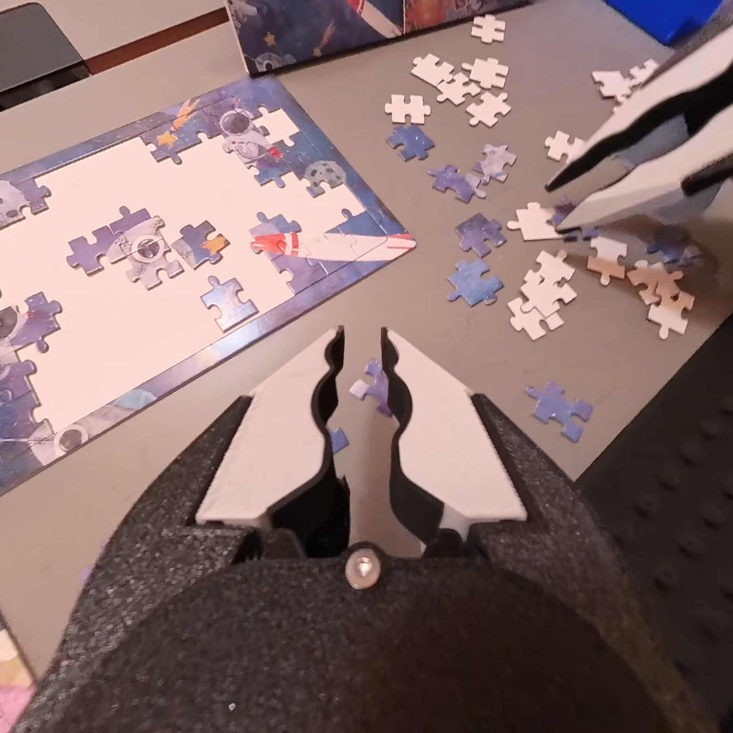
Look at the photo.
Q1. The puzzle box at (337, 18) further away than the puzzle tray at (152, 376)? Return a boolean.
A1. true

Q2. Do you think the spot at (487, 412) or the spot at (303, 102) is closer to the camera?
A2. the spot at (487, 412)

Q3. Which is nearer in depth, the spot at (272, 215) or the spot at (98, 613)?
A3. the spot at (98, 613)

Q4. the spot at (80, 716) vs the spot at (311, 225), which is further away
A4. the spot at (311, 225)

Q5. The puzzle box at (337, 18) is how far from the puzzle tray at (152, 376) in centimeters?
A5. about 32.5 centimetres

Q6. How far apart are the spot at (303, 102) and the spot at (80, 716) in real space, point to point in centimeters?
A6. about 35.2 centimetres

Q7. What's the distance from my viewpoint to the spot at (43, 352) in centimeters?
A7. about 20.0 centimetres

